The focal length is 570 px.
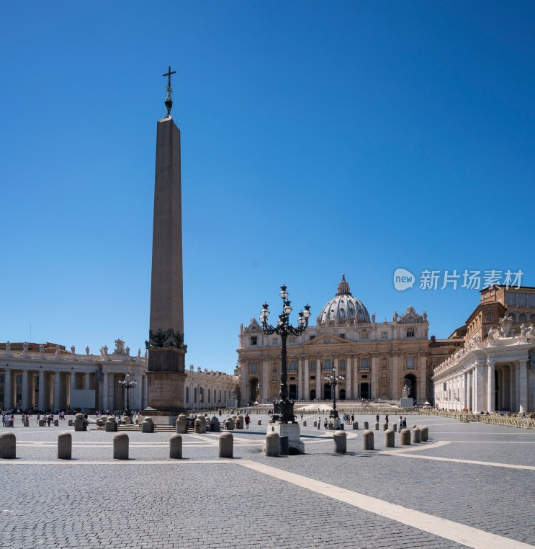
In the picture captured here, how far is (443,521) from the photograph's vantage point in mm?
8148

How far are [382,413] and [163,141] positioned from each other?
52583 mm

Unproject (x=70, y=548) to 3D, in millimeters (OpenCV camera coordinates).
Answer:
(-2324, 3228, 6698)

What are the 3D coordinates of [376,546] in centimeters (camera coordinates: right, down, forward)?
(132, 327, 683)

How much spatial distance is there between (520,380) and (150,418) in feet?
102

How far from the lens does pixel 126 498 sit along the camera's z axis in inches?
390

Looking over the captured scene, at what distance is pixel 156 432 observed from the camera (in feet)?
91.3

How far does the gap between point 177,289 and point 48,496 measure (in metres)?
19.8

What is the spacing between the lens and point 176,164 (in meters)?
30.1

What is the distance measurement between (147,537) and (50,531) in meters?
1.38

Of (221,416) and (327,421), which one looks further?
(221,416)

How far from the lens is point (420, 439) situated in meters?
23.8

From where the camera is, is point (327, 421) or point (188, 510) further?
point (327, 421)

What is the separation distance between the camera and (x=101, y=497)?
32.9ft

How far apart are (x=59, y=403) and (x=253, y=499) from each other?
66.1 meters

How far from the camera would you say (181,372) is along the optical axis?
3103 centimetres

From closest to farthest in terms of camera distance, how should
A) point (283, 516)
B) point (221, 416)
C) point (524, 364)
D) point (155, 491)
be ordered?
point (283, 516), point (155, 491), point (524, 364), point (221, 416)

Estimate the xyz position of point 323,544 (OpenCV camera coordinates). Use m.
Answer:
(0.68, 3.28, 6.91)

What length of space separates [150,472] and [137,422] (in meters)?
19.9

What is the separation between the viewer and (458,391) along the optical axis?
67.6 m

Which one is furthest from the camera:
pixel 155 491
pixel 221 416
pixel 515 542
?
pixel 221 416

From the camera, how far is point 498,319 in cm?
7317
